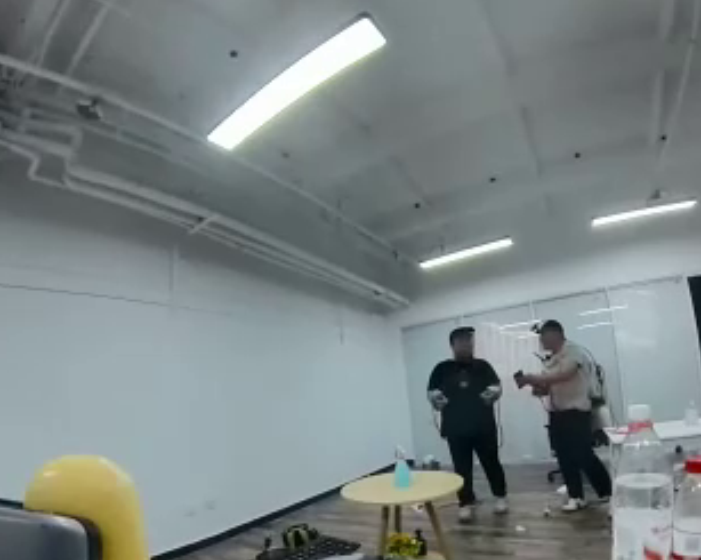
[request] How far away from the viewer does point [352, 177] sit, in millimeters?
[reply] 4186 mm
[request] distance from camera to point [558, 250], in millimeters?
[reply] 4652 mm
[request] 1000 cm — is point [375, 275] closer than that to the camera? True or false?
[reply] true
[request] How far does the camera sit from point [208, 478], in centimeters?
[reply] 250.7 cm
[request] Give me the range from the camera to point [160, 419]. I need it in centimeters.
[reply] 243.6 cm
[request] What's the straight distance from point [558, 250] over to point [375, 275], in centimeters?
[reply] 272.8 cm
